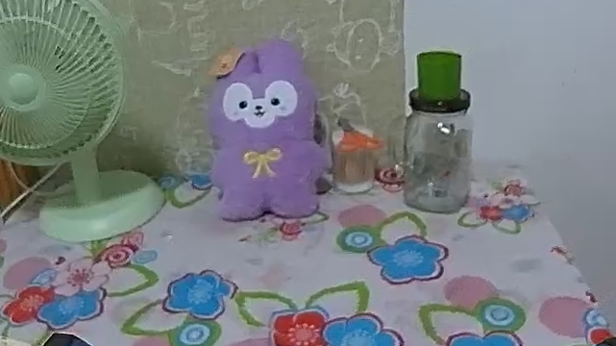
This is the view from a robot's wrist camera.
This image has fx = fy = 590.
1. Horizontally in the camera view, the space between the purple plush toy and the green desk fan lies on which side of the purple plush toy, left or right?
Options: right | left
left
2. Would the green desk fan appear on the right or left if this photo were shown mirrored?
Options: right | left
right
